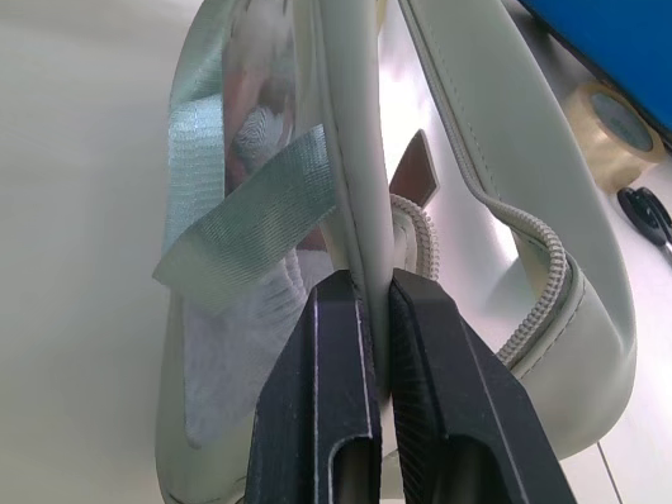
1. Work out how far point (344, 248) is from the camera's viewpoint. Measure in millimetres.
The depth is 89 millimetres.
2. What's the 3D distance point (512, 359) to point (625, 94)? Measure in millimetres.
Best guess: 473 millimetres.
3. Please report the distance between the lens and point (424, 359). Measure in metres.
Approximately 0.067 metres.
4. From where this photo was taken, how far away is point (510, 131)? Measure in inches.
The camera is 5.4 inches from point (510, 131).
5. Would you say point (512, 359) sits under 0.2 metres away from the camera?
yes
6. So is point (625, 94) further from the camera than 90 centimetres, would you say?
no
